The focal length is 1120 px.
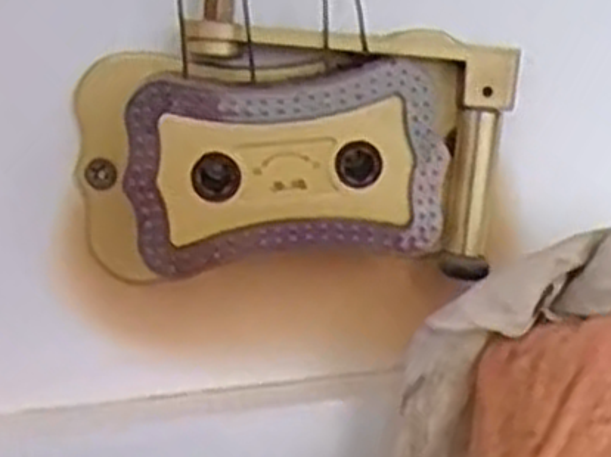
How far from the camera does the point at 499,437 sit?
324mm

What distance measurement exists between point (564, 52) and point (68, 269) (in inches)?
7.78

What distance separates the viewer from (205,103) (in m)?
0.345

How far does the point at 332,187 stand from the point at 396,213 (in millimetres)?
22

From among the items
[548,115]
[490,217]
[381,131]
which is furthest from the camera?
[548,115]

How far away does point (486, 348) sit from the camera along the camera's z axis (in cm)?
34.7

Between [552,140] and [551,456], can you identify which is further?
[552,140]

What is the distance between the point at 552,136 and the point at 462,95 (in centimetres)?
7.3

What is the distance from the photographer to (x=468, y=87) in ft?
1.182

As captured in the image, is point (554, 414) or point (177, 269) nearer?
point (554, 414)

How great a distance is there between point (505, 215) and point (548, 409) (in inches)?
3.33

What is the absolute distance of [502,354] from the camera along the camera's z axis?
339 mm

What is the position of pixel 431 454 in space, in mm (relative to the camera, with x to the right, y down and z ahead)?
(40, 72, 361)

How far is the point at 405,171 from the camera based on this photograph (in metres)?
0.347

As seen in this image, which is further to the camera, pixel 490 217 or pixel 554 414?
pixel 490 217

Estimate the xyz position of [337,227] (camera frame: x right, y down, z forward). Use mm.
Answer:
(10, 0, 351)

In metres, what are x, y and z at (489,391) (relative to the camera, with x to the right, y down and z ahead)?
(0.055, 0.049, 0.339)

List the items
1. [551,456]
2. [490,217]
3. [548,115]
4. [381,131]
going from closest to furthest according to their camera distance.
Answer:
1. [551,456]
2. [381,131]
3. [490,217]
4. [548,115]

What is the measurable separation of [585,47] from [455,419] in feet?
0.500

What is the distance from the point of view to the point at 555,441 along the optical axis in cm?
31.3

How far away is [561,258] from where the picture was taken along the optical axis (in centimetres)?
32.7

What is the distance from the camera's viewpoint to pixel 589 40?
413 millimetres

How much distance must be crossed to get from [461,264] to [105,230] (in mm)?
120
